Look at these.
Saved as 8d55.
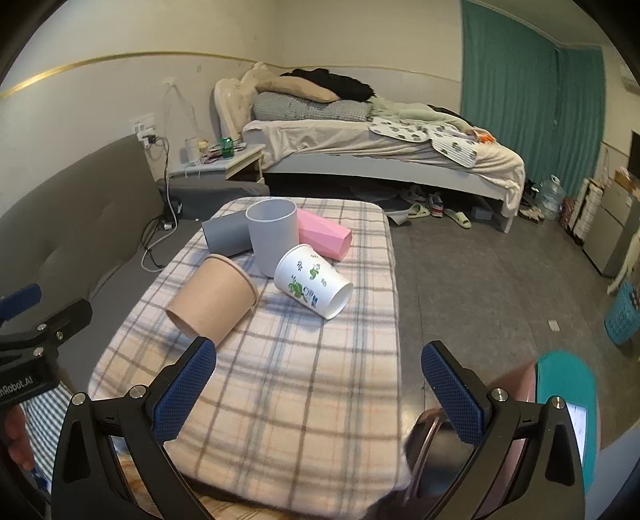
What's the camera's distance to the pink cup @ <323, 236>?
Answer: 14.8 in
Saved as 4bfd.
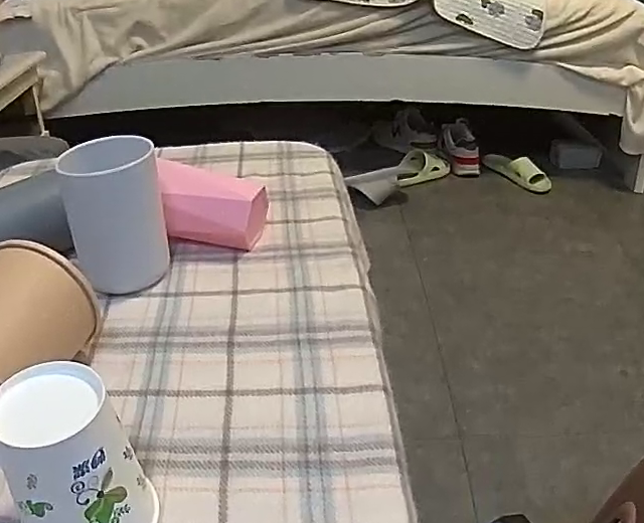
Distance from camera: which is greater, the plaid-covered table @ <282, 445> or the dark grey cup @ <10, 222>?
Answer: The dark grey cup
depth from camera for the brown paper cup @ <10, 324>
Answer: 11.9 in
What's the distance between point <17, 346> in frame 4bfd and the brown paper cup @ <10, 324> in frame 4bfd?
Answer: 0.5 in
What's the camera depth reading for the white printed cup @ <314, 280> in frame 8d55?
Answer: 11.2 in
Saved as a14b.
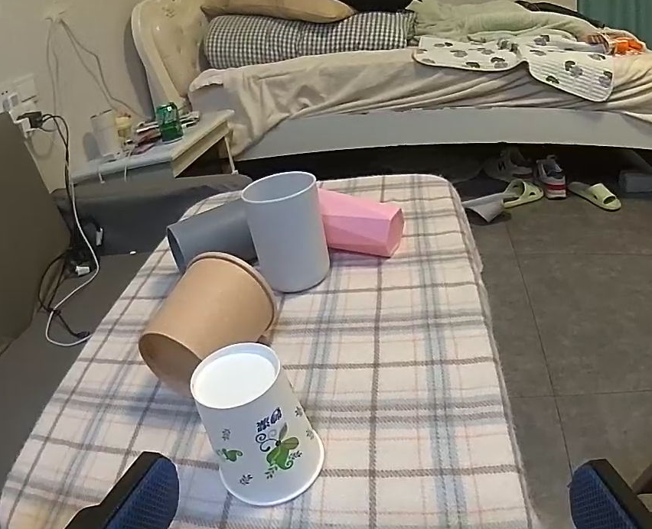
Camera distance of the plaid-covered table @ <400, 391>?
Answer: 12.9 in
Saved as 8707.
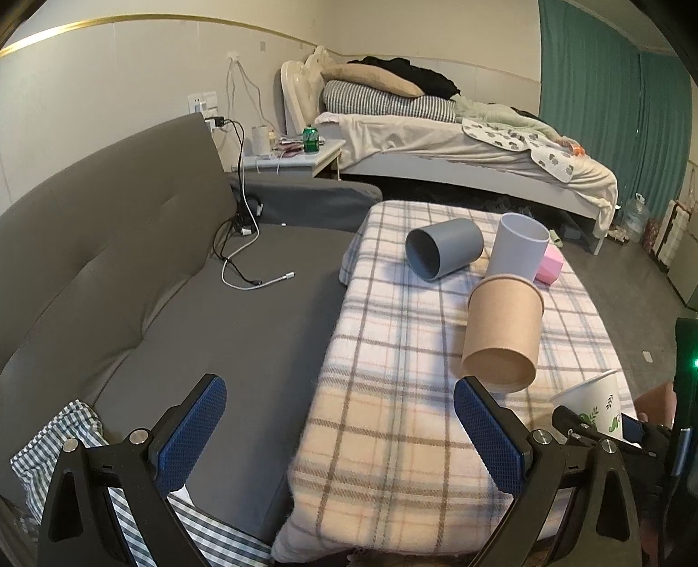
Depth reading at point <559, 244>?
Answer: 55.8 in
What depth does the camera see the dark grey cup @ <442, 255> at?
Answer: 13.1 in
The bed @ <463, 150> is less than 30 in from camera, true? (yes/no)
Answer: No
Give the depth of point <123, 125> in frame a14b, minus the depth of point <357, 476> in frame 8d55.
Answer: 50.0 in
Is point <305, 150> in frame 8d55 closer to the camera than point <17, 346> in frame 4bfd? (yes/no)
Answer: No
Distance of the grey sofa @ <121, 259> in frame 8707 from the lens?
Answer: 19.4 in
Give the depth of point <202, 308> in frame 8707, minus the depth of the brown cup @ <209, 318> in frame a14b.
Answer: 11.4 in
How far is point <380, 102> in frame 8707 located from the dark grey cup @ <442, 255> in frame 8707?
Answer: 59.5 in
